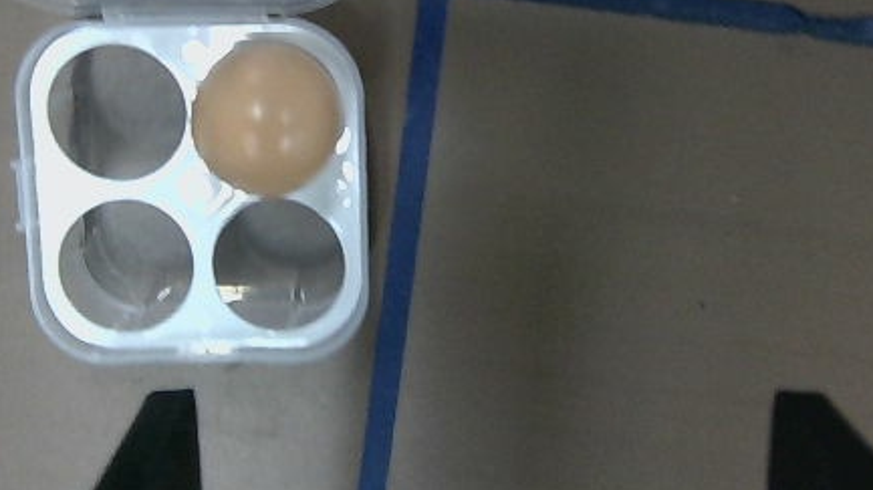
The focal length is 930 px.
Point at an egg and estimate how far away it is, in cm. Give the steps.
Position in the image: (271, 117)
Endpoints: (221, 179), (313, 57)
Apparent size = sqrt((313 - 221)^2 + (179 - 57)^2) = 153 px
Real size: about 4.2 cm
Depth = focal length * real size / apparent size = 930 * 4.2 / 153 = 25.5 cm
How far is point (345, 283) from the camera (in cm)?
28.3
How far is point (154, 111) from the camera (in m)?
0.298
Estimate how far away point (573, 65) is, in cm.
30.2
